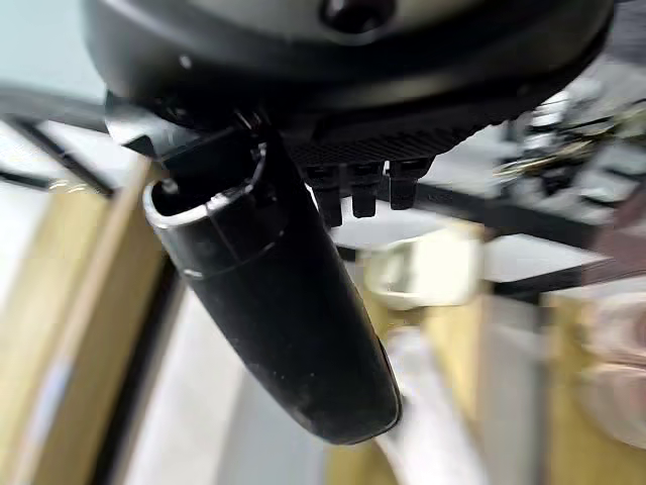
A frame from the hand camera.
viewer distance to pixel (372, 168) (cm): 12
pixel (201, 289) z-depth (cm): 6
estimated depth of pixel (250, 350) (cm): 7
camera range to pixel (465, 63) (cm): 5
